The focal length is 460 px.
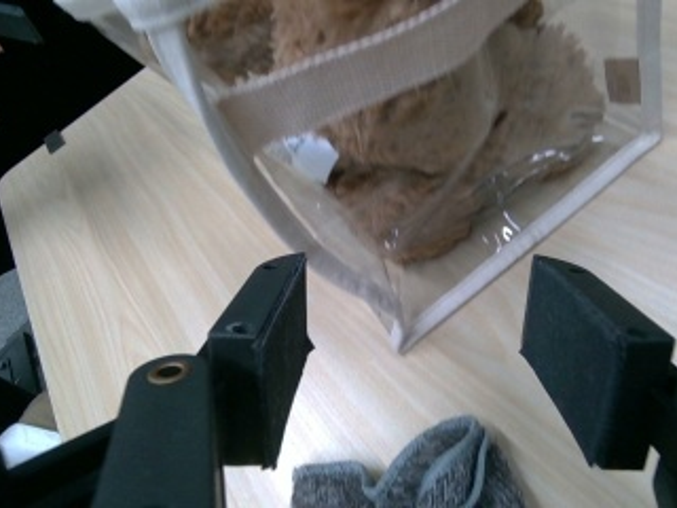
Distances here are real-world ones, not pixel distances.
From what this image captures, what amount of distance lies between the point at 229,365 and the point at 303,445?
0.651ft

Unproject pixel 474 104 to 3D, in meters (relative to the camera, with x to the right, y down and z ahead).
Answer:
(0.056, -0.061, 0.185)

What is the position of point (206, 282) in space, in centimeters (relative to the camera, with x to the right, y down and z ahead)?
(-9.7, 2.1, 35.0)

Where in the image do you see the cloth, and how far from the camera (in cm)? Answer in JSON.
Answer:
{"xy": [422, 473], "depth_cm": 18.9}

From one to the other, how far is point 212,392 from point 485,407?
19.1 centimetres

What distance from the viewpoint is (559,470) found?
0.195 meters

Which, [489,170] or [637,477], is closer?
[637,477]

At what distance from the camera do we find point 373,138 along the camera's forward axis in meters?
0.183

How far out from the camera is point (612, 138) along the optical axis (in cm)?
27.0

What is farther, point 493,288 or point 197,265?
point 197,265

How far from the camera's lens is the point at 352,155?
0.202 meters

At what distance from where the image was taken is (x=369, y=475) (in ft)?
0.748

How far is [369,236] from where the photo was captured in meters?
0.238

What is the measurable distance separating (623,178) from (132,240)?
382mm

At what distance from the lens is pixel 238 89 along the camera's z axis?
5.74 inches

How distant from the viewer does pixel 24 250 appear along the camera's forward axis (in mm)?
472

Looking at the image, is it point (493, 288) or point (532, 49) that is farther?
point (493, 288)
